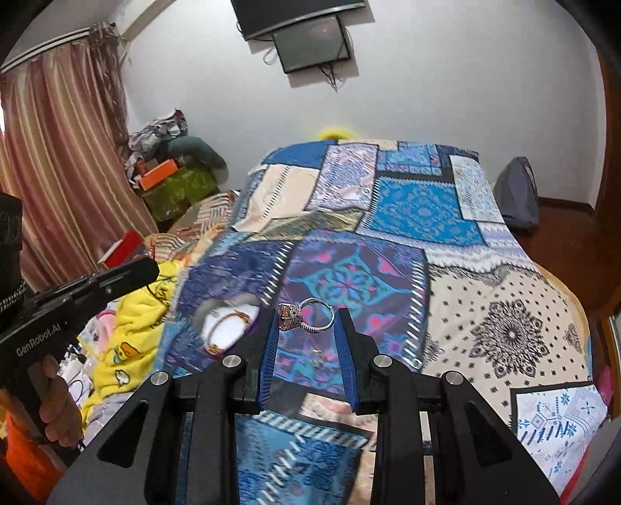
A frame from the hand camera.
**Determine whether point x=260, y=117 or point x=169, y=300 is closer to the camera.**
point x=169, y=300

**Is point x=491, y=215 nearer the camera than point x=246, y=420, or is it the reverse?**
point x=246, y=420

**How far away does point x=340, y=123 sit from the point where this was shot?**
approx. 1.27 metres

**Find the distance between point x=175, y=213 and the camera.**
approx. 1.55 metres

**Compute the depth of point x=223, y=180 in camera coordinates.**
approx. 1.80 metres

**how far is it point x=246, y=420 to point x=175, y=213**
approx. 1.67 metres

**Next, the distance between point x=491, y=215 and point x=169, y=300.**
approx. 0.82 metres

